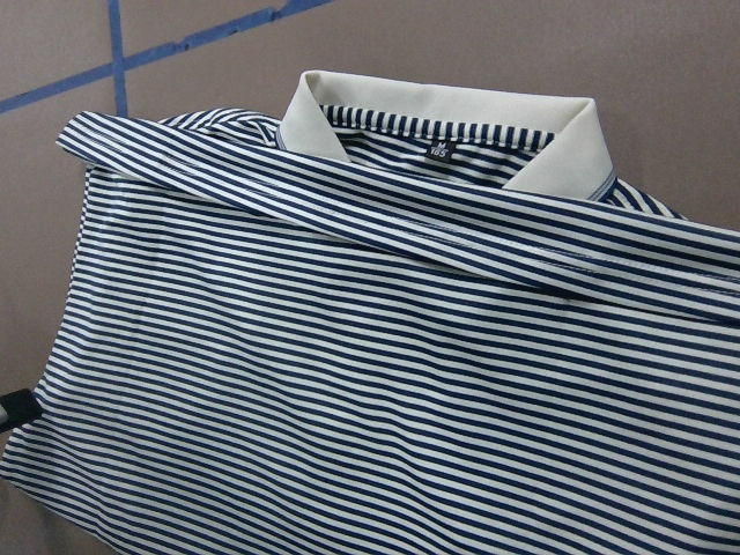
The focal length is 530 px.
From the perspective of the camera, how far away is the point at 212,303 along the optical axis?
0.315 m

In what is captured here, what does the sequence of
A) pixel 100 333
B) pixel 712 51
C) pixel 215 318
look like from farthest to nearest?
1. pixel 100 333
2. pixel 215 318
3. pixel 712 51

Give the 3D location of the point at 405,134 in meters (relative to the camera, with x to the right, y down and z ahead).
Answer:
(0.018, -0.075, 0.285)

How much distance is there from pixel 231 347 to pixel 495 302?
0.154 m

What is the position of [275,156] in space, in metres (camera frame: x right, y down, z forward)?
(-0.051, -0.064, 0.287)

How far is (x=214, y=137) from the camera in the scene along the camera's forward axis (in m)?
0.312

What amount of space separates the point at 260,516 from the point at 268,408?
0.209 feet

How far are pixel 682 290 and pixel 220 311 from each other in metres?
0.239

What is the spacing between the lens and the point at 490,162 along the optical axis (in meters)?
0.273

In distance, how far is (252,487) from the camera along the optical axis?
31.0 centimetres

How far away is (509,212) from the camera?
0.249 m

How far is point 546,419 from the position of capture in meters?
0.252

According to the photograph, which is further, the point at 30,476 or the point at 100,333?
the point at 30,476

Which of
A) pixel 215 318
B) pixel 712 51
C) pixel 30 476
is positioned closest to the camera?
pixel 712 51

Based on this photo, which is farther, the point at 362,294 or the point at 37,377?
the point at 37,377

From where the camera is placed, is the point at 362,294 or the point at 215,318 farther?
the point at 215,318

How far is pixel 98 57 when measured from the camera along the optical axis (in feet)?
1.256

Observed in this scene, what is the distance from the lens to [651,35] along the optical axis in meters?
0.267

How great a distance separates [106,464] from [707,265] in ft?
1.182

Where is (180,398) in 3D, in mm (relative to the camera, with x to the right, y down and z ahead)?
(-116, 74, 324)

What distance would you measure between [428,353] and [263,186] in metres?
0.126

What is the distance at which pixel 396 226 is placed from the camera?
0.266 m

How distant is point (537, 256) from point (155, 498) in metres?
0.275
